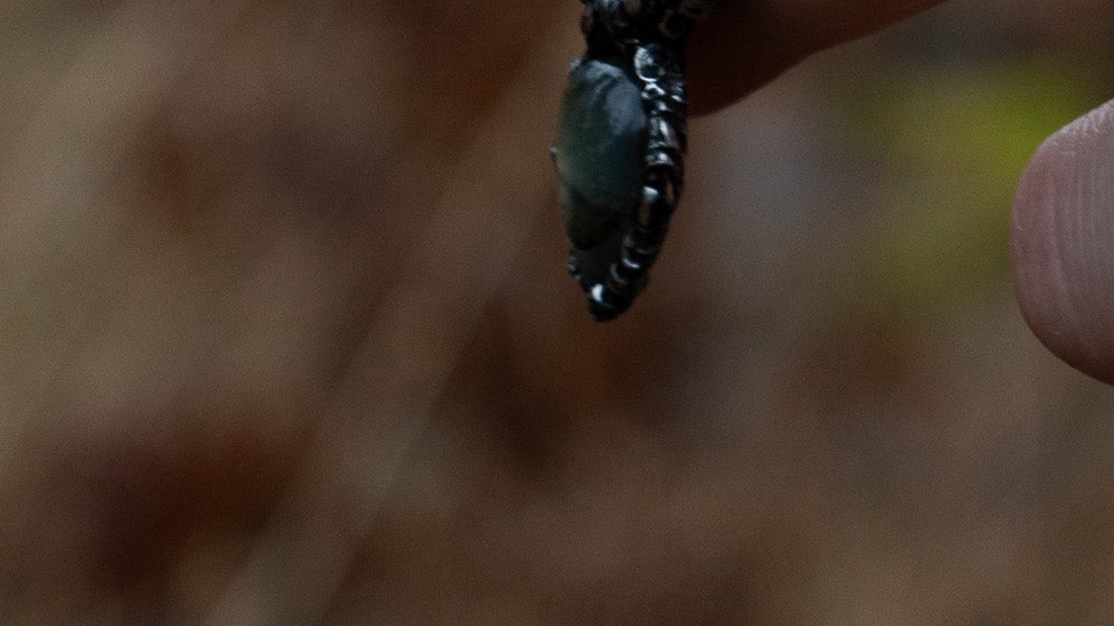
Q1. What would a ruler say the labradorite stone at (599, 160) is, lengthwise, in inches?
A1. 0.5

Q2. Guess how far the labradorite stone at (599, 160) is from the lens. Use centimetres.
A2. 16.9

